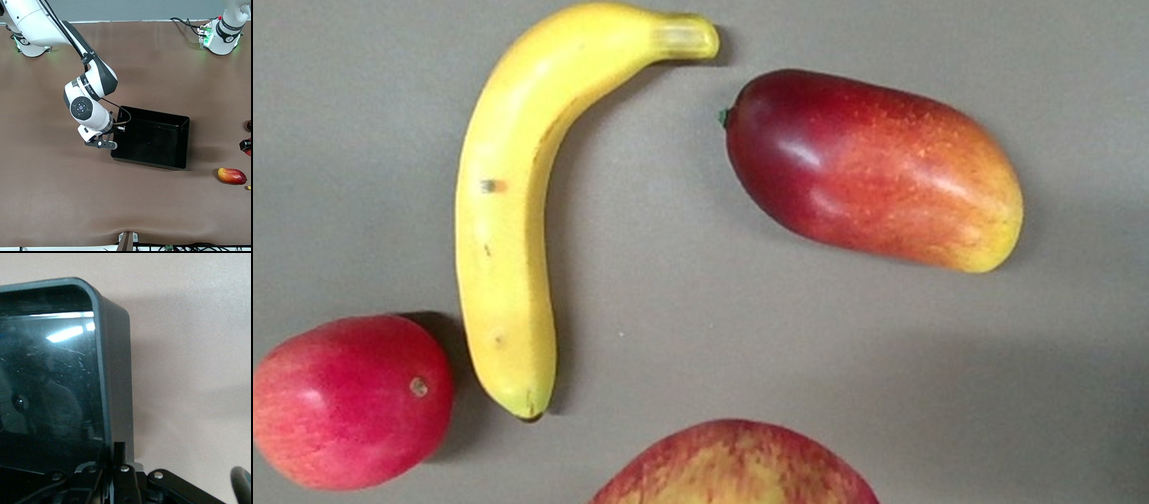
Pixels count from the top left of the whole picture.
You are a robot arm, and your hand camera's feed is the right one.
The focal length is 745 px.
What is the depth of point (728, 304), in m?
0.338
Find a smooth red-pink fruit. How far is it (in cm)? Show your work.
Pixel: (351, 400)
Edges: (320, 326), (386, 481)
Size in pixels = √((386 − 320)² + (481 − 326)²) = 168 px
True size ≈ 7.1 cm
Distance = focal length × true size ÷ size in pixels = 745 × 7.1 ÷ 168 = 31.5 cm
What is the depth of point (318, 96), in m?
0.343
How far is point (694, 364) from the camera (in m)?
0.345
